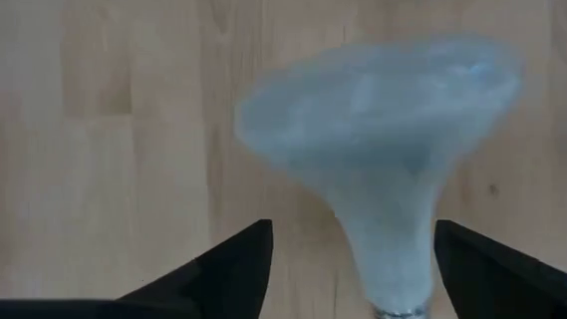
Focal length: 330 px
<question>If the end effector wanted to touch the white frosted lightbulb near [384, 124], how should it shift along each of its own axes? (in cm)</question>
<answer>1.8 right, 2.5 up, 5.6 forward</answer>
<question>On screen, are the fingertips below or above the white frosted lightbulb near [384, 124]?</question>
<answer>below</answer>
